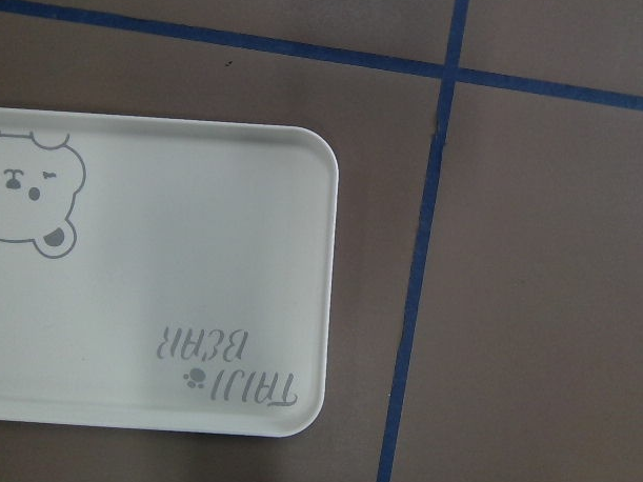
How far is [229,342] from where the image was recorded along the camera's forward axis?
0.36 m

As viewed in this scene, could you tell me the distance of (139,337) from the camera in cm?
36.0

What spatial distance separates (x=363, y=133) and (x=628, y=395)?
28.2 centimetres

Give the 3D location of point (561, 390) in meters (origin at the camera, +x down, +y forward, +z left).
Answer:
(0.113, 0.366, -0.181)

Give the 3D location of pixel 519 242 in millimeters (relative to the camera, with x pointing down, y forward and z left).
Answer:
(1, 360, -147)

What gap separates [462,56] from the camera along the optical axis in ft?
1.16

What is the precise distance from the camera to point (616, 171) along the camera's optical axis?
0.36m

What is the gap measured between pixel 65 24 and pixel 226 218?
0.18 metres

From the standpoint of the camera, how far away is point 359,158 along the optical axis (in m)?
0.35

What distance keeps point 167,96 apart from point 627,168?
13.48 inches

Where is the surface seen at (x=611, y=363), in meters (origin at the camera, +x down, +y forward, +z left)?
(0.093, 0.365, -0.219)

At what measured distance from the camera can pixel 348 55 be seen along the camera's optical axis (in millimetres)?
352

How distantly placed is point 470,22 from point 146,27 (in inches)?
9.24

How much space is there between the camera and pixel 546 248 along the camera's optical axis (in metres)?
0.36

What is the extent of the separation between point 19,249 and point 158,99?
5.90 inches

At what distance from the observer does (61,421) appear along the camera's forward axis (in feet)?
1.18

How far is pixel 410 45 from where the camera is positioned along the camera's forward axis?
352 millimetres

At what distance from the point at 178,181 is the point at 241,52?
0.342 ft
